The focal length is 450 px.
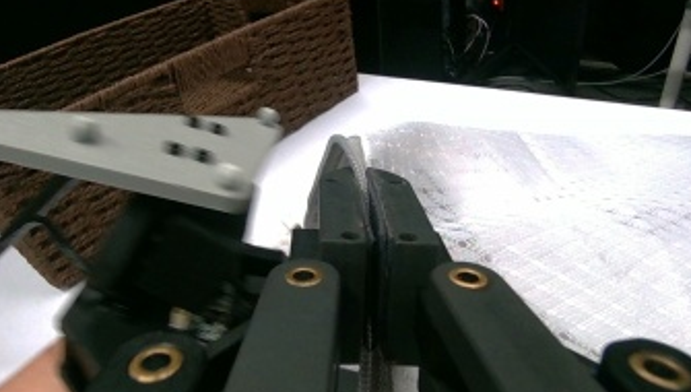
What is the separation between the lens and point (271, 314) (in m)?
0.063

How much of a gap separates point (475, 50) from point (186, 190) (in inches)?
71.32

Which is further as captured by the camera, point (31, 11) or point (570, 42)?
point (570, 42)

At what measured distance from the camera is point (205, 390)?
0.185ft

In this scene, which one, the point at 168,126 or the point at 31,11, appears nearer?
the point at 168,126

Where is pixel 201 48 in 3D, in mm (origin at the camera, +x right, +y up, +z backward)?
(-120, 122, -363)

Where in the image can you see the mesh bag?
(588, 221)

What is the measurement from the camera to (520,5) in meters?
1.663

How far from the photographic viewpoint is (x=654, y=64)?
1.532 meters

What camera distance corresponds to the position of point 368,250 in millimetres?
85

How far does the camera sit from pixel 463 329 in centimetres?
6.1

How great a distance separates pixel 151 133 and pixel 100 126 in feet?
0.041

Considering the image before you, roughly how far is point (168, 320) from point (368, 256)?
0.073m

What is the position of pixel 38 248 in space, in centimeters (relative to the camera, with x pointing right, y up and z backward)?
(-22.2, -3.8, -31.0)

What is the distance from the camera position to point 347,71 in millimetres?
507

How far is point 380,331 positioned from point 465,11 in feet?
5.929

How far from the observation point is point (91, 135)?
0.324ft

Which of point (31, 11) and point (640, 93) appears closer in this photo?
point (31, 11)
